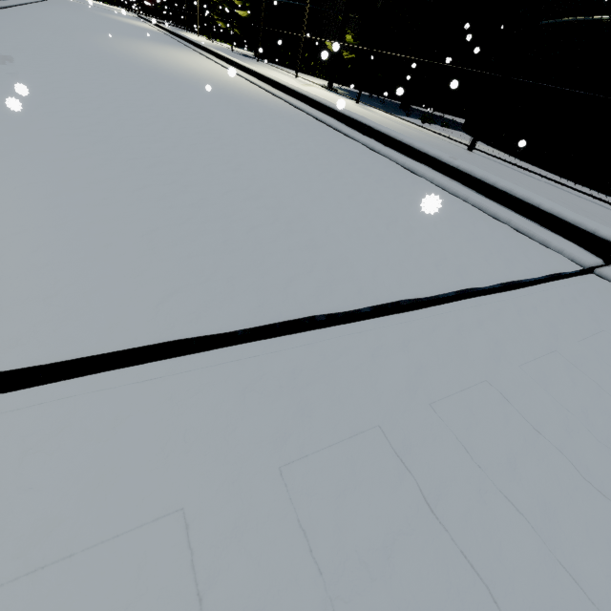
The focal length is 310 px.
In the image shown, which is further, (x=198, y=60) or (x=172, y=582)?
(x=198, y=60)

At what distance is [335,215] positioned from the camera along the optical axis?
2689 mm

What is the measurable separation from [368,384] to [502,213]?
11.6ft

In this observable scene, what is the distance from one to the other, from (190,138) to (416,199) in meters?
2.73

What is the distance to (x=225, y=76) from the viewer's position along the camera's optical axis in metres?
9.16

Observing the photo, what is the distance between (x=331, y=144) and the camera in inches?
197

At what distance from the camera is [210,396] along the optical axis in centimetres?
111

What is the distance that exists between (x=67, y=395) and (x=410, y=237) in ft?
8.41

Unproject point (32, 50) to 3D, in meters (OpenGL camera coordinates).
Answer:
(-5.01, 4.70, -5.62)

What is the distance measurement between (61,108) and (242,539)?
4466mm

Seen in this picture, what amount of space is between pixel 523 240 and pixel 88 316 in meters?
3.98

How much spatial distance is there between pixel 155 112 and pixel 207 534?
4.86 m

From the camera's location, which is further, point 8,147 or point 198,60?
point 198,60

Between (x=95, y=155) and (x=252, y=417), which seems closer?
(x=252, y=417)

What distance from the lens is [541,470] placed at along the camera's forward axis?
46.4 inches

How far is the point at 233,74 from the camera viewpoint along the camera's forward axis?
6.33 metres

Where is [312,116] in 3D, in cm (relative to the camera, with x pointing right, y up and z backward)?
(16, 419, -680)

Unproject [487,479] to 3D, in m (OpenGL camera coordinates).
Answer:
(0.66, -0.63, -1.11)

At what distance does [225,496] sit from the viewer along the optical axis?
2.90 ft

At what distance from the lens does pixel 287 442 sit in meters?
1.05

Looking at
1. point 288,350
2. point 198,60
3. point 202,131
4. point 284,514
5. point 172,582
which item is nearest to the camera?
point 172,582

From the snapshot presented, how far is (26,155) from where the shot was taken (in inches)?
89.6

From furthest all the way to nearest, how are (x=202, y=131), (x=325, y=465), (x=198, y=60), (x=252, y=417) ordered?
(x=198, y=60) → (x=202, y=131) → (x=252, y=417) → (x=325, y=465)
